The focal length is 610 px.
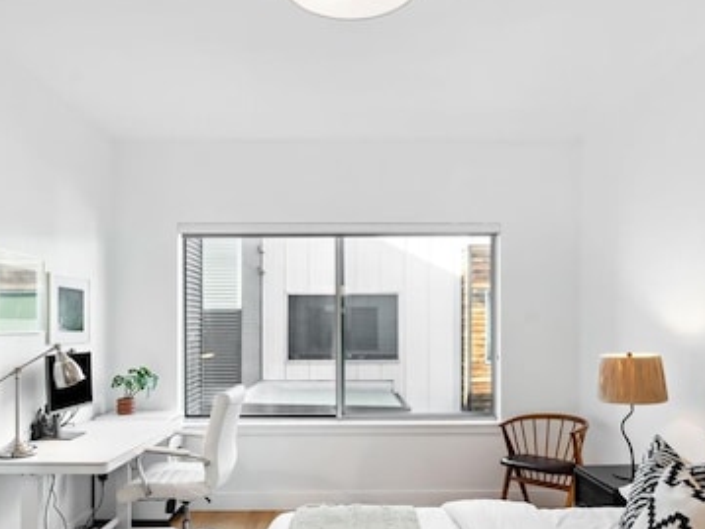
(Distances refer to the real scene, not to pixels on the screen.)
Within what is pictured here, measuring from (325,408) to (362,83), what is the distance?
8.13 ft

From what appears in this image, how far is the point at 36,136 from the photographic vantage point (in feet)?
11.4

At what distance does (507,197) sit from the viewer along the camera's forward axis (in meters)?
4.56

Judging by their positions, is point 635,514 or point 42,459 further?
point 42,459

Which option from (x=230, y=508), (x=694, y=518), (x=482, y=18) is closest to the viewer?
(x=694, y=518)

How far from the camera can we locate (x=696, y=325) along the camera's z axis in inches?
117

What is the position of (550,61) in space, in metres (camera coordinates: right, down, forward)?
(1.01, -1.02, 3.22)

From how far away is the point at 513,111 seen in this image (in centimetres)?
393

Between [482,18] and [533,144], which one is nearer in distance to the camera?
[482,18]

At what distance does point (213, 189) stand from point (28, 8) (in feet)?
6.49

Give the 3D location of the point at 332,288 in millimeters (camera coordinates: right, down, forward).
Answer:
(-152, 195, 4784)

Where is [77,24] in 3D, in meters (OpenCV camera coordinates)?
(-1.23, -1.06, 2.82)

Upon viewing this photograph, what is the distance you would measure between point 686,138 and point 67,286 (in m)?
3.55

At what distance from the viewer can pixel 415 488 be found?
4.38m

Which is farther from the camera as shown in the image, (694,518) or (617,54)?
(617,54)

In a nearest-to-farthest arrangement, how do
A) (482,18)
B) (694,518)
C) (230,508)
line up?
(694,518) < (482,18) < (230,508)

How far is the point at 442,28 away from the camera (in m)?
2.84

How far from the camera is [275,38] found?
116 inches

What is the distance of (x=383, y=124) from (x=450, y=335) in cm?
171

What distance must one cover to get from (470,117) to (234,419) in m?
2.40

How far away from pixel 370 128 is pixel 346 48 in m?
1.25

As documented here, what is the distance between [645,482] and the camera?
2228 millimetres

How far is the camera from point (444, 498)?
4.35 m
